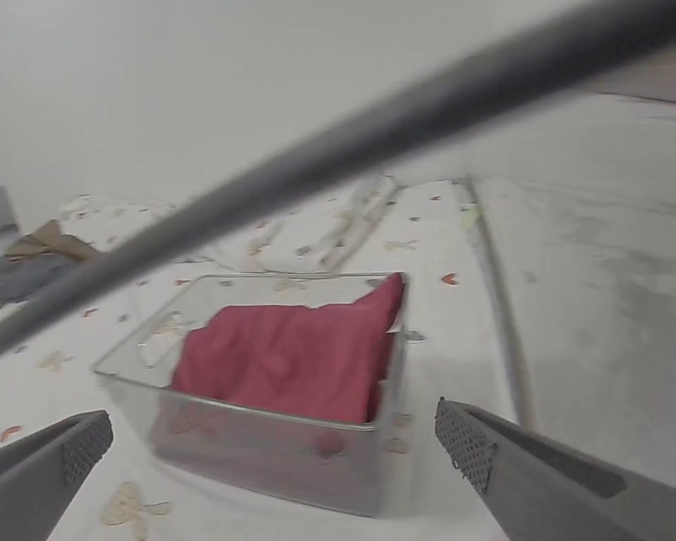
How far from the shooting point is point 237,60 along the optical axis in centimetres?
126.2

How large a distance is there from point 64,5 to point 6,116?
981 millimetres

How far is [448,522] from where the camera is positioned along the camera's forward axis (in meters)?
0.300

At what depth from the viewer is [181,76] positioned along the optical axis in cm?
133.1

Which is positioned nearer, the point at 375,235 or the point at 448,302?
the point at 448,302

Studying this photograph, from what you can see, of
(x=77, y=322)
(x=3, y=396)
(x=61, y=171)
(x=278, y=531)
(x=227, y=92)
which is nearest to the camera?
(x=278, y=531)

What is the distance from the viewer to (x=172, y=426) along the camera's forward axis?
0.326 m

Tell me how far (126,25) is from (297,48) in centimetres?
85.0

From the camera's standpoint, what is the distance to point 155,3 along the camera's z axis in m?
1.189

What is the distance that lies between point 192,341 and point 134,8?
1.620 meters

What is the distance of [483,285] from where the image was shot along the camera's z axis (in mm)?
658

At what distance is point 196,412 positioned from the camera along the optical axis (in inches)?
11.63

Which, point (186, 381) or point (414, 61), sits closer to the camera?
point (186, 381)

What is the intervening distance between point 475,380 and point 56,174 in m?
2.383

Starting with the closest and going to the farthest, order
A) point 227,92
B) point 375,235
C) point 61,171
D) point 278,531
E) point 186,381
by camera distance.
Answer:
point 278,531
point 186,381
point 375,235
point 227,92
point 61,171

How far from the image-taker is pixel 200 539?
0.987 feet

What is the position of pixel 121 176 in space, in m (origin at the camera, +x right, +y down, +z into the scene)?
(-1.106, -0.475, 1.632)

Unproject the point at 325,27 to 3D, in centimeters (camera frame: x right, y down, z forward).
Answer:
(-1.8, -86.8, 115.4)

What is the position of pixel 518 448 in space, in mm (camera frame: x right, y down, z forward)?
(40, 39, 75)

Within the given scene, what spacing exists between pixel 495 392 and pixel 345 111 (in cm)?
112.9

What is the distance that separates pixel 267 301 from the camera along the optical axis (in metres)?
0.725

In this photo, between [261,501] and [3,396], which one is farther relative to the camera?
[3,396]
